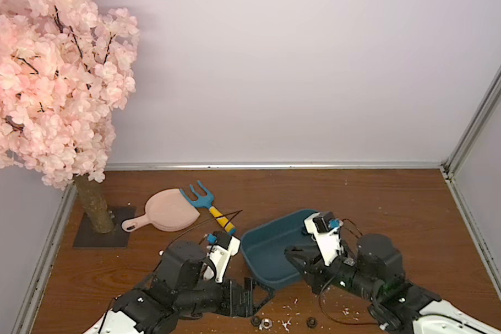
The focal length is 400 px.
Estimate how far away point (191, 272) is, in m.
0.62
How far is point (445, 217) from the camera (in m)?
1.11
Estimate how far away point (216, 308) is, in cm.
69.6
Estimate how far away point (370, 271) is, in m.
0.64
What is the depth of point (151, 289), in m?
0.63
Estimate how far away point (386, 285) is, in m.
0.62
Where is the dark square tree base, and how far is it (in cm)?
(118, 237), 107.3 cm
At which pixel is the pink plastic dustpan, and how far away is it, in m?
(167, 210), 1.135 m
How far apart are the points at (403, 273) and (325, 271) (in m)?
0.14
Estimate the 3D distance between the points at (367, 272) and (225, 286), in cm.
23.8
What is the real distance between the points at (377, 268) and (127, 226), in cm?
67.5
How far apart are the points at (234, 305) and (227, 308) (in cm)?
1.5
